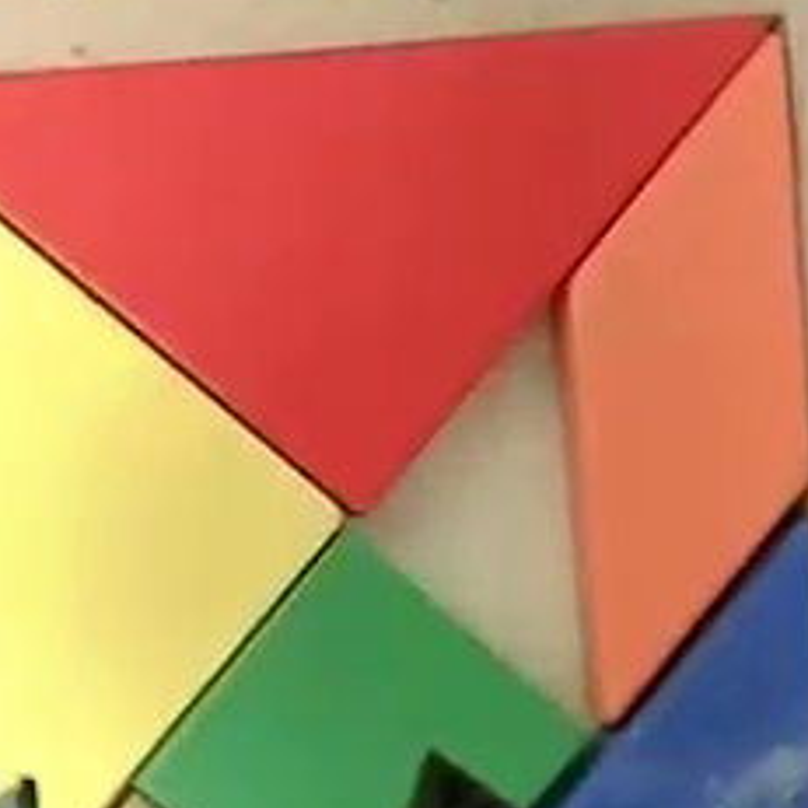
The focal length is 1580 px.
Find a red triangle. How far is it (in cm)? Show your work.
Pixel: (330, 229)
Opposite edges: (317, 53), (353, 510)
Size in pixels = √((353 − 317)² + (510 − 53)²) = 458 px
Actual size ≈ 4.8 cm
Depth = focal length × actual size / size in pixels = 1580 × 4.8 / 458 = 16.6 cm
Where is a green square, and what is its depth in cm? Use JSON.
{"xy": [292, 767], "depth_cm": 17.1}
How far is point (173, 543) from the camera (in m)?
0.167
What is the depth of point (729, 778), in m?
0.175
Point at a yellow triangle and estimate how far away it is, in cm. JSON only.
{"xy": [89, 533], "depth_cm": 16.7}
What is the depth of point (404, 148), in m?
0.166
